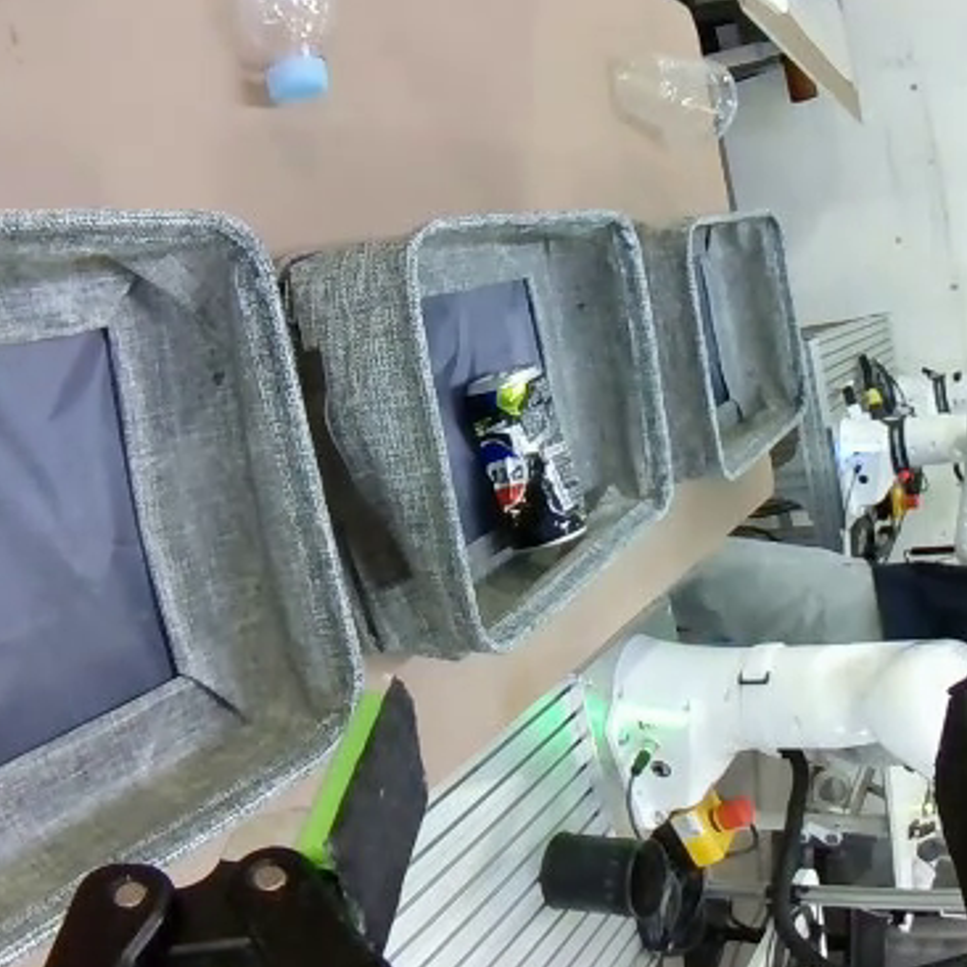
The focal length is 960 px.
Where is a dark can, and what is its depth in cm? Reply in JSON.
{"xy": [516, 426], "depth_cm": 59.0}
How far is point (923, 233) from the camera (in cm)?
342.4
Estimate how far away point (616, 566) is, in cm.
77.5
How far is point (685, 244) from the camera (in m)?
0.744
